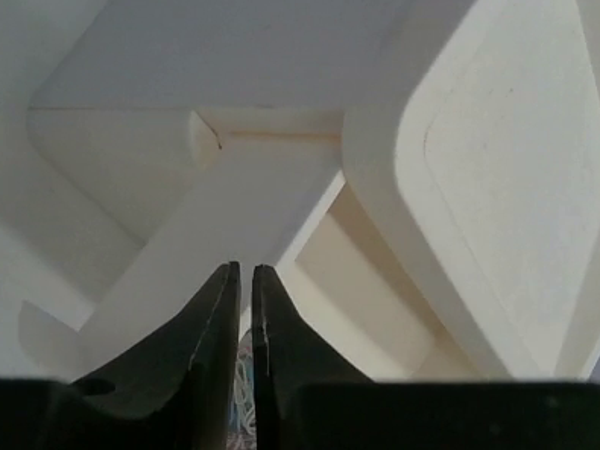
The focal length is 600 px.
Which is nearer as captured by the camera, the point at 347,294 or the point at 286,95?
the point at 286,95

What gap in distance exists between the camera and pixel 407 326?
355 mm

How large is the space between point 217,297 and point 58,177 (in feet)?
0.912

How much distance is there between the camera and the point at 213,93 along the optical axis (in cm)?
24.4

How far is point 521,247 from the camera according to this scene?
1.024ft

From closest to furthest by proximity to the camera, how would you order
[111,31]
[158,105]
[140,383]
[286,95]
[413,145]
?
[140,383], [413,145], [286,95], [158,105], [111,31]

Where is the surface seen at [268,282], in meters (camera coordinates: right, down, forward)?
(-0.007, 0.012, 0.128)

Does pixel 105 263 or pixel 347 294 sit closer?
pixel 347 294

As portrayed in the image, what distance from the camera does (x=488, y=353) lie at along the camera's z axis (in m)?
0.288

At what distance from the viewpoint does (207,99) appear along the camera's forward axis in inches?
9.60

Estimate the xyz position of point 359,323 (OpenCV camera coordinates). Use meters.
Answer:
(0.036, 0.059, 0.364)

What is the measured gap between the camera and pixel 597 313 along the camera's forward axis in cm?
38.7

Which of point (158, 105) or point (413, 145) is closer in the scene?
point (413, 145)

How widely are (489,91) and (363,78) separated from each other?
3.34 inches

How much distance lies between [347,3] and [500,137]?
0.097 meters

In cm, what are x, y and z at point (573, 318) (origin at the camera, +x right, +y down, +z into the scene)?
(17.4, 5.9, 38.8)

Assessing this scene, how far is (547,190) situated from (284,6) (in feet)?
0.576

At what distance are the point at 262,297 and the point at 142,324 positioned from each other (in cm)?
10.6

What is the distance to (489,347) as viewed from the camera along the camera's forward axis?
0.278 m

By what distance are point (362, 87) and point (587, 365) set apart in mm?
261

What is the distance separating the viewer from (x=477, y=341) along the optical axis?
280 millimetres

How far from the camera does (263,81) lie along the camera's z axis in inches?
9.11

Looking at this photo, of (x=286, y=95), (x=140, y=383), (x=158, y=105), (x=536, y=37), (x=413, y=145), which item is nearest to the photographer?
(x=140, y=383)
